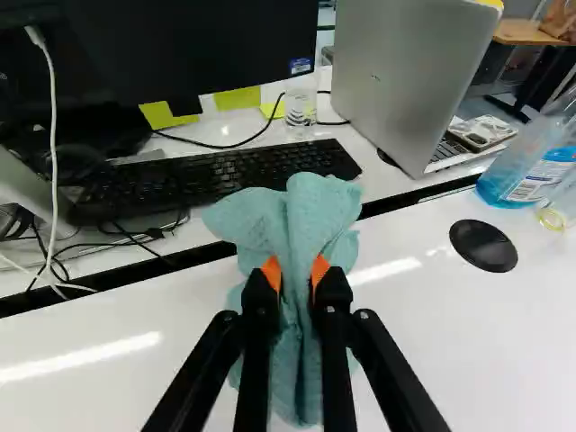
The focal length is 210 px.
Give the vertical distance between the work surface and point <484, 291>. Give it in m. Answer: 0.000 m
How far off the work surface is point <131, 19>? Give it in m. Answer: 0.222 m
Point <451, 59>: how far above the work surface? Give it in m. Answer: 0.180 m
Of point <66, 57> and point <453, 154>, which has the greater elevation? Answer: point <66, 57>
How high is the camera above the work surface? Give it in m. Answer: 0.265 m
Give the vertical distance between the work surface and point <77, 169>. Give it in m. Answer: 0.034 m
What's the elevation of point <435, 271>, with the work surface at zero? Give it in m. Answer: 0.000 m
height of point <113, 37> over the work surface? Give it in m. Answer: 0.210 m
